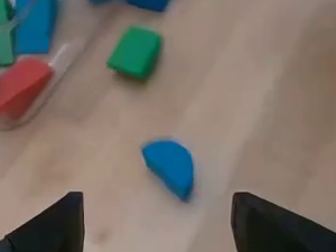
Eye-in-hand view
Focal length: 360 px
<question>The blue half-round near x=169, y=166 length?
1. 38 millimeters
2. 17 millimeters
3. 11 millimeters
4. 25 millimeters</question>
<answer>1</answer>
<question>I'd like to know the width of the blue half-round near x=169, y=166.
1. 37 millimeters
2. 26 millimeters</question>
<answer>2</answer>
